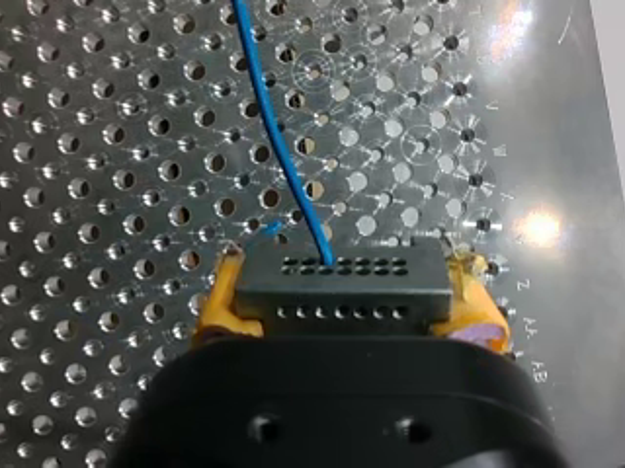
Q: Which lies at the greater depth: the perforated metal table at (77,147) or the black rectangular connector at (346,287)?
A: The perforated metal table
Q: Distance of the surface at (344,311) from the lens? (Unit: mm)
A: About 118 millimetres
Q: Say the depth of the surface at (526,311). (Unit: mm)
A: About 268 millimetres
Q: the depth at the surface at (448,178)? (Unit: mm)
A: About 266 millimetres
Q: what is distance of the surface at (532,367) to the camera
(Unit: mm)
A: About 268 millimetres
